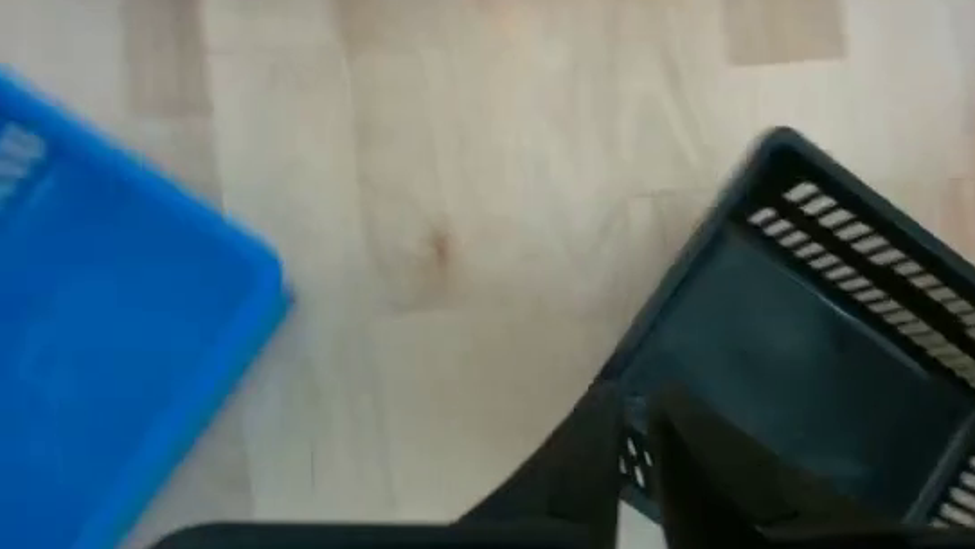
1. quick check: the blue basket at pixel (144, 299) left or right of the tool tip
left
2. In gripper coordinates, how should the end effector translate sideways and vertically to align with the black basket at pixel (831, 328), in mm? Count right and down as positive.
84, 30
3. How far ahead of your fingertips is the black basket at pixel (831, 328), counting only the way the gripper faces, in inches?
4.1
